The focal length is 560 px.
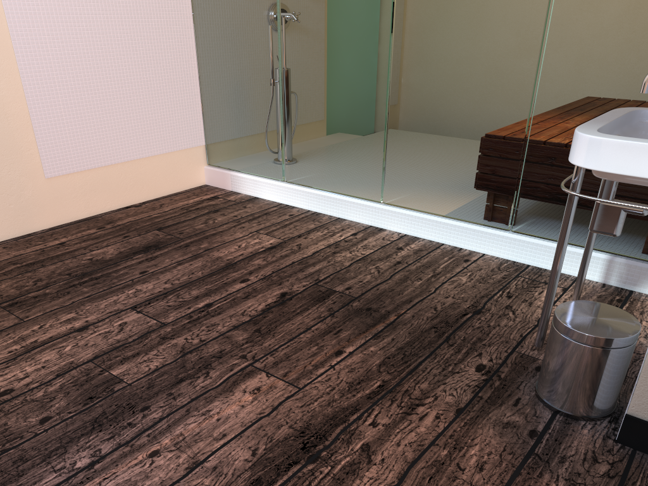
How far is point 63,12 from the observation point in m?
2.72

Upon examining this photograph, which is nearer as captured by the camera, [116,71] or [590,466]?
[590,466]

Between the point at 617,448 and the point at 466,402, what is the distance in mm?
404

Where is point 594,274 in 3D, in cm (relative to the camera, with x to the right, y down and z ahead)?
(115, 4, 238)

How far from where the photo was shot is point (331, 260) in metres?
2.58

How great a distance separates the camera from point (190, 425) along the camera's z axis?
5.09ft

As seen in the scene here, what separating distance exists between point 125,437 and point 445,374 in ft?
3.15

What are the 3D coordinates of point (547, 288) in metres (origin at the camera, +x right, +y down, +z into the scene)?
(0.69, 0.07, 1.74)

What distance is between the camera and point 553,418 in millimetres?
1584

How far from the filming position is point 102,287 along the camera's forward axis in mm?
2313

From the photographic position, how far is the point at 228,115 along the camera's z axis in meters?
3.41

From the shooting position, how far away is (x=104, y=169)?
3117mm

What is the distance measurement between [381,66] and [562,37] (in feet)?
2.70

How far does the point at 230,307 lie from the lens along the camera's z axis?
7.10 ft

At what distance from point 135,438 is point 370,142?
1.89 meters

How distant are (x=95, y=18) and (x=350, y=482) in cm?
263

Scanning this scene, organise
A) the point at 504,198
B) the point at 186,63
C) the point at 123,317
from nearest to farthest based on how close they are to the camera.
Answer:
1. the point at 123,317
2. the point at 504,198
3. the point at 186,63

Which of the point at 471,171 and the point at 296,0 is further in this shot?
the point at 296,0

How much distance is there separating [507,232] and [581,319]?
110 centimetres

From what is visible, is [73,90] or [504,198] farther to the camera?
[73,90]

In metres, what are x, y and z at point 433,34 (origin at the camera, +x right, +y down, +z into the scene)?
(0.48, -1.02, 2.47)

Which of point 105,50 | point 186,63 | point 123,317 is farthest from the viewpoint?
point 186,63

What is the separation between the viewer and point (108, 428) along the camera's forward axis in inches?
60.7
